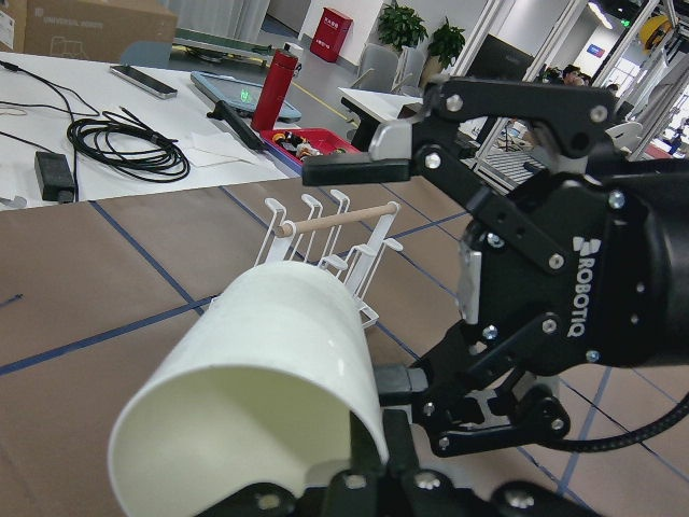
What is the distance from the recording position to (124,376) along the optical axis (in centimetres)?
50.5

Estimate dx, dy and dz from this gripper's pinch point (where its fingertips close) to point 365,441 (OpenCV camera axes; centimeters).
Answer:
(-0.7, -0.9, -2.5)

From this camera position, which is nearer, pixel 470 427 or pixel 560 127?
pixel 560 127

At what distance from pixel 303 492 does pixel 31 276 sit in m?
0.56

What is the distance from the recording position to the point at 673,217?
0.553 feet

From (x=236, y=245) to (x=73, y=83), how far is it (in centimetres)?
70.0

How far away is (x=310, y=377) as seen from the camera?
4.91 inches

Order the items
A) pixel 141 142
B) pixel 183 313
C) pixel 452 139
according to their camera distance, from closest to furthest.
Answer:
1. pixel 452 139
2. pixel 183 313
3. pixel 141 142

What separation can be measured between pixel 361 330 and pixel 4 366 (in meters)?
0.43

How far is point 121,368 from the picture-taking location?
510mm

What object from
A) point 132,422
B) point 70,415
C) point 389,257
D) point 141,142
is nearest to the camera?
point 132,422

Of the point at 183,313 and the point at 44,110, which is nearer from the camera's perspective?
the point at 183,313

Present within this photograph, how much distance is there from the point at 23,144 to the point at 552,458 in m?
0.99

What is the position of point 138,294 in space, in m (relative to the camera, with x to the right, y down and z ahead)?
(-0.255, 0.045, 0.603)

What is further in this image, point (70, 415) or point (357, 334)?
point (70, 415)

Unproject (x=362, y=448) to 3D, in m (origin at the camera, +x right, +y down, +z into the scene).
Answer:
(0.003, 0.051, 0.132)

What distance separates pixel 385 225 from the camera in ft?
2.28

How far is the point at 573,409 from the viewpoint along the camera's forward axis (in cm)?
80.2

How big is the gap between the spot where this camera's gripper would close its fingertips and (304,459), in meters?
0.04

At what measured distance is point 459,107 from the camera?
0.540 feet

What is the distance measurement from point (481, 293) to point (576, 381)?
79.9 cm

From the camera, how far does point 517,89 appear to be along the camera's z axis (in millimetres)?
164

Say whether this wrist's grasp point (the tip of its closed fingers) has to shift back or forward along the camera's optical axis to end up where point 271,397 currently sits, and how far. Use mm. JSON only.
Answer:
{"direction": "forward", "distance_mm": 25}

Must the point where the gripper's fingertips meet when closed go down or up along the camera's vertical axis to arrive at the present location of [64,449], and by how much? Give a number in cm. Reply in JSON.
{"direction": "down", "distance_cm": 10.5}

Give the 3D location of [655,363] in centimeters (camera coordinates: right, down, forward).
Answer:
(10.9, 3.8, 17.7)

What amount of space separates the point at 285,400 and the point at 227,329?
0.06 m

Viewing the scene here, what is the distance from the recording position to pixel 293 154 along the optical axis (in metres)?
1.29
